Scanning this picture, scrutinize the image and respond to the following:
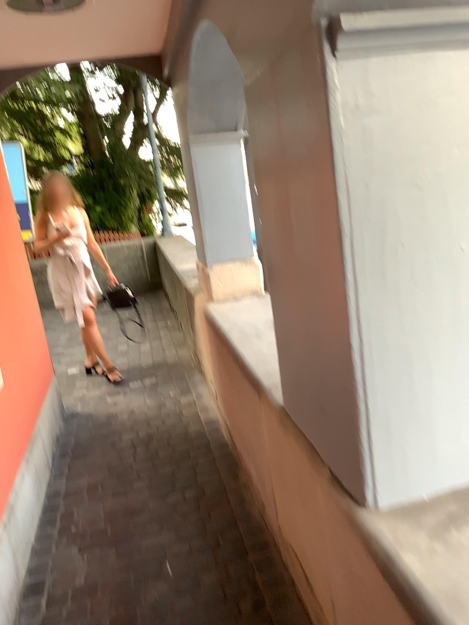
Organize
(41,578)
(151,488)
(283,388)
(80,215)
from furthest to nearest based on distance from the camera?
(80,215), (151,488), (41,578), (283,388)

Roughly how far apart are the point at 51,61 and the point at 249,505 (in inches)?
99.1

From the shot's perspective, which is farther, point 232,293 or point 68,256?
point 68,256

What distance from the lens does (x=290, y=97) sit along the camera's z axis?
1.06m

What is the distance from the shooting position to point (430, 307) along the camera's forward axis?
1022 millimetres

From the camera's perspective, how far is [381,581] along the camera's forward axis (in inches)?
37.8

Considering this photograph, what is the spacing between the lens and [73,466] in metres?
2.86

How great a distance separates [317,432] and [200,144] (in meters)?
2.10

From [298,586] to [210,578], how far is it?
38cm

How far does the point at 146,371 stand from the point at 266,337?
86.8 inches

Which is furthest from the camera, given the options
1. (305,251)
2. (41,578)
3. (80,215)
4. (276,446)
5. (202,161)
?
(80,215)

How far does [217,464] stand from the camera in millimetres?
2699

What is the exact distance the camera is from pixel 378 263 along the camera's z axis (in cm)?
98

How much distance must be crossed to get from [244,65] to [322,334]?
2.47 ft

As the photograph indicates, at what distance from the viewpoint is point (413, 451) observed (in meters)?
1.09

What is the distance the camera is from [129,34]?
2.69 metres

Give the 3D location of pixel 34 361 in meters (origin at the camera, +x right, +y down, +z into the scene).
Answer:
(-1.09, 0.27, 2.83)

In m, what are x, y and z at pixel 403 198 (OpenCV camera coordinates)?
(0.31, -0.21, 0.96)

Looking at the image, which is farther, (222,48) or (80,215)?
(80,215)

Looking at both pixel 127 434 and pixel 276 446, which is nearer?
pixel 276 446

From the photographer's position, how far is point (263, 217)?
142cm

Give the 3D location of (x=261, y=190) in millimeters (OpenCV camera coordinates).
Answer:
(70, -324, 1402)

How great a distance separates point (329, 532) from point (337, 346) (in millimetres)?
475
